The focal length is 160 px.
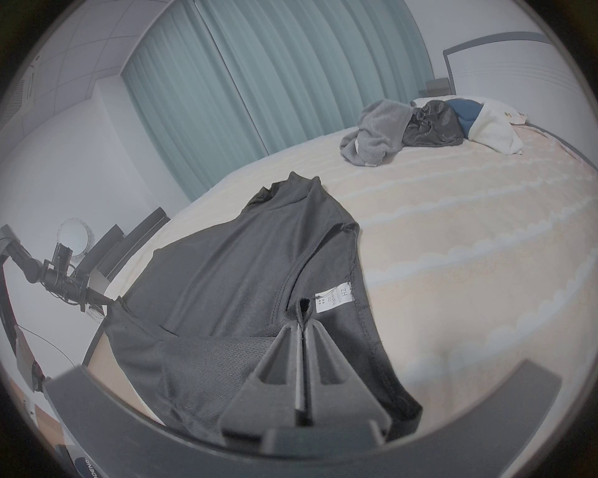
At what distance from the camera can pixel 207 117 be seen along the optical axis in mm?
1370

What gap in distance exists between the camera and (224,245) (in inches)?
10.35

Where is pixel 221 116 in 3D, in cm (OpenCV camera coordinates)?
(-80.7, -129.2, 134.2)

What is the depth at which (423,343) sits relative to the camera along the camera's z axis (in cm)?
7.4

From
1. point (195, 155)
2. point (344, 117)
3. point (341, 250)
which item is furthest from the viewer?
point (195, 155)

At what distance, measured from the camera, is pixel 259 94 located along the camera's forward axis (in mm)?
1148

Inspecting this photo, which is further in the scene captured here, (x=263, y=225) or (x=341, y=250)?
(x=263, y=225)

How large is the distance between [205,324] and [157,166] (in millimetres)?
2740

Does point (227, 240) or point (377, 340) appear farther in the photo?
point (227, 240)

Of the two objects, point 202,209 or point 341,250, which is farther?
point 202,209

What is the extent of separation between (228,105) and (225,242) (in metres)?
1.77

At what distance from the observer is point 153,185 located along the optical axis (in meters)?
1.73

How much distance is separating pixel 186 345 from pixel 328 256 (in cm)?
16.9

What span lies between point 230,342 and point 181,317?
120 millimetres

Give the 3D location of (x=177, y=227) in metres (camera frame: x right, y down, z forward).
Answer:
(-0.510, -0.047, 0.582)

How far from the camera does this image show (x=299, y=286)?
0.474 feet

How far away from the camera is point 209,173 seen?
6.221ft

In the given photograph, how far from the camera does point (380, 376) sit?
0.221 ft

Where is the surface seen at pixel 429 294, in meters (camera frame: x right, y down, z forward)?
(0.097, 0.041, 0.094)

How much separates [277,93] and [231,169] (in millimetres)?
1010

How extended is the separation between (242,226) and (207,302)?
15.1cm

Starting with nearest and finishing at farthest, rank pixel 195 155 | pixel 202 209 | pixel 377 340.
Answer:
pixel 377 340 → pixel 202 209 → pixel 195 155

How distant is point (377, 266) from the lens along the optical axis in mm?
134
